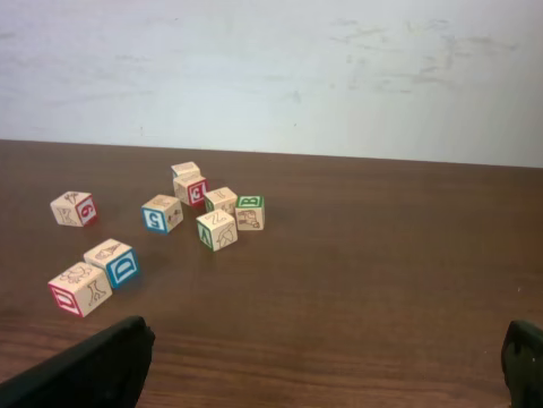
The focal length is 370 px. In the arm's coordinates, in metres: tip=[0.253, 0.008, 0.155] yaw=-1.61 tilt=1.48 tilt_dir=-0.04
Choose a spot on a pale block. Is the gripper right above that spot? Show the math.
Pale block: pixel (80, 288)
Where the gripper would land: below the image
Gap right in the image: about -0.199 m
Gap up in the image: about 0.158 m
Image right, in the arm's axes = (cos(yaw), sin(yaw)) = (cos(-1.61), sin(-1.61)) = (-0.039, -0.999)
Image up, in the arm's axes = (-sin(yaw), cos(yaw)) = (0.999, -0.039)
Move = gap right * image right + gap up * image up = -0.199 * (-0.039, -0.999) + 0.158 * (0.999, -0.039) = (0.166, 0.193) m
Target = tip + move = (0.253, 0.008) + (0.166, 0.193) = (0.419, 0.201) m
Distance to move = sqrt(0.166^2 + 0.193^2) = 0.255 m
Lined up (within 0.02 m)? 0.255 >= 0.02, so no
